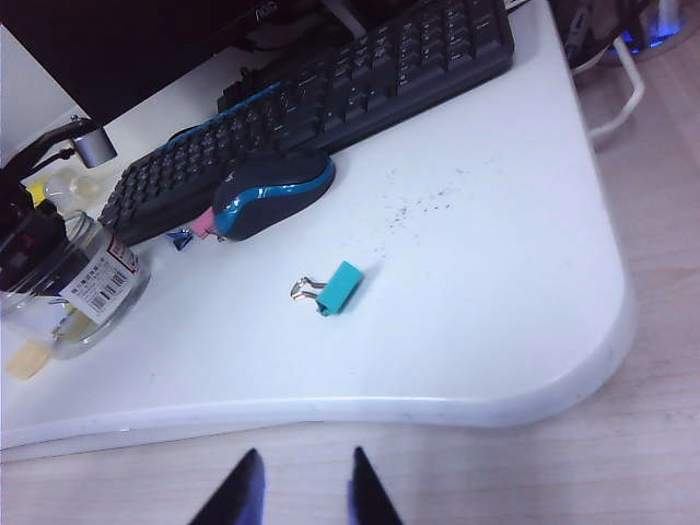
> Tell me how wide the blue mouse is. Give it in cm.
4.9
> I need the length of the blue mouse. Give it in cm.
9.1
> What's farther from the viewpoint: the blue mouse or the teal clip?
blue mouse
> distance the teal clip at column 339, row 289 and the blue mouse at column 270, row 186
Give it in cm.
12.6
